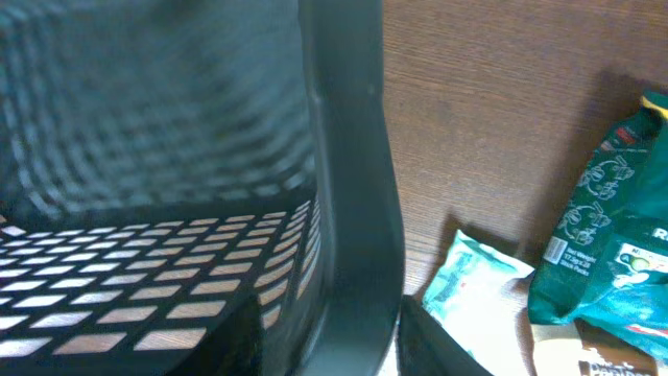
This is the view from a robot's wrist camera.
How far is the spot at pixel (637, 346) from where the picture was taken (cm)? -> 32.7
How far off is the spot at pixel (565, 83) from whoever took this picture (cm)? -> 32.5
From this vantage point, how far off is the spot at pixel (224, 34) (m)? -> 0.326
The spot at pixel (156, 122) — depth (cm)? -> 34.4
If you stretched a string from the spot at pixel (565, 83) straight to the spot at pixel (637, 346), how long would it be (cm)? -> 26.5
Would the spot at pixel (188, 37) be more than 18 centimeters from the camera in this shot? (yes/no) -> yes
